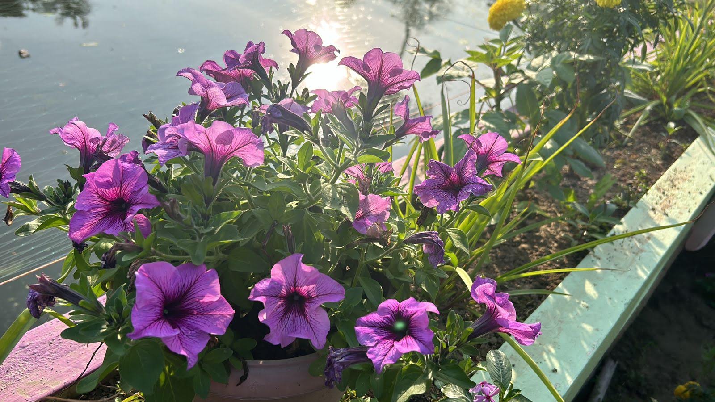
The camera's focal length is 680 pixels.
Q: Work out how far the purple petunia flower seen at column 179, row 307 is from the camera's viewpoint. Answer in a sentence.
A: Relative to the camera, the purple petunia flower seen at column 179, row 307 sits at a depth of 18.3 inches.
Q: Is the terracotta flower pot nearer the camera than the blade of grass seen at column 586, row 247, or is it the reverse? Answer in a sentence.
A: In the comparison between the terracotta flower pot and the blade of grass seen at column 586, row 247, the closer to the camera is the terracotta flower pot.
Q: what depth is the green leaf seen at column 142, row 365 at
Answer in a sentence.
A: The depth of the green leaf seen at column 142, row 365 is 18.9 inches.
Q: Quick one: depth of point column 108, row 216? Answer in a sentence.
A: The distance between the lens and point column 108, row 216 is 19.3 inches.
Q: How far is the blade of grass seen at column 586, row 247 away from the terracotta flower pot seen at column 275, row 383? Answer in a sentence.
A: The vector from the blade of grass seen at column 586, row 247 to the terracotta flower pot seen at column 275, row 383 has a length of 15.4 inches.
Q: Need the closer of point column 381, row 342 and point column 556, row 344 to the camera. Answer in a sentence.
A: Checking point column 381, row 342 against point column 556, row 344, the one with less depth is point column 381, row 342.
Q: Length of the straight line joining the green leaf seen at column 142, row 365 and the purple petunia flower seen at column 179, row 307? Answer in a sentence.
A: The estimated distance from the purple petunia flower seen at column 179, row 307 to the green leaf seen at column 142, row 365 is 2.2 inches.
